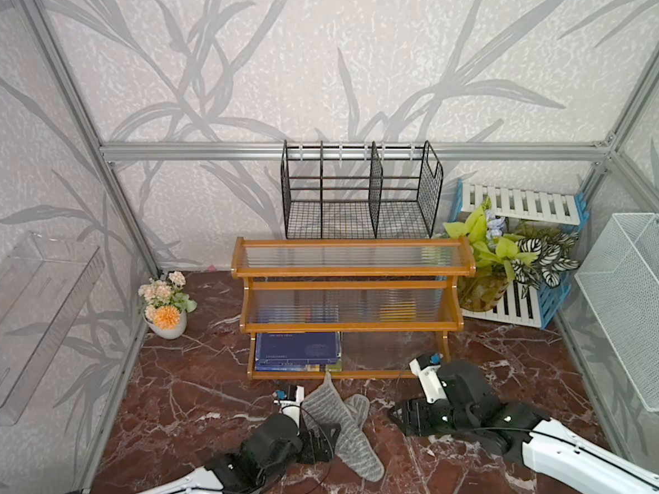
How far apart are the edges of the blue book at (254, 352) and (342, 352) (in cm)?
21.6
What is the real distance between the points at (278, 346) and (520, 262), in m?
0.59
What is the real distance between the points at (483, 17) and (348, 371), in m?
0.79
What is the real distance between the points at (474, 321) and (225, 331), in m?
0.67
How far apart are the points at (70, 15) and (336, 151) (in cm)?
56.2
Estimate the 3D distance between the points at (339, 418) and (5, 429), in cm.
61.4
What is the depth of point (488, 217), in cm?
93.7
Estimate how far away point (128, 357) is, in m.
1.09
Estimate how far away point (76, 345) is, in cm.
91.7
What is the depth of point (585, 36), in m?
0.81
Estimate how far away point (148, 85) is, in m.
0.86
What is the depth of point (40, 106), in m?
0.80
